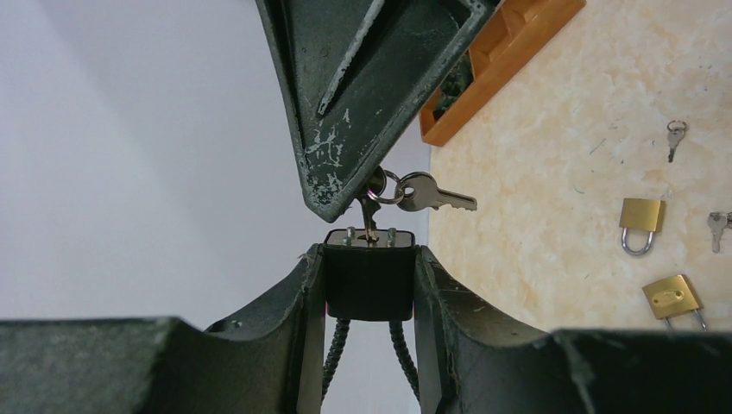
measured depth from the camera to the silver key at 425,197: 0.13m
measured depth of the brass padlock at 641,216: 0.37m
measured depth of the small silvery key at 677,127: 0.36m
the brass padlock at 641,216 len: 0.06m
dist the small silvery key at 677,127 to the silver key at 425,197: 0.37m
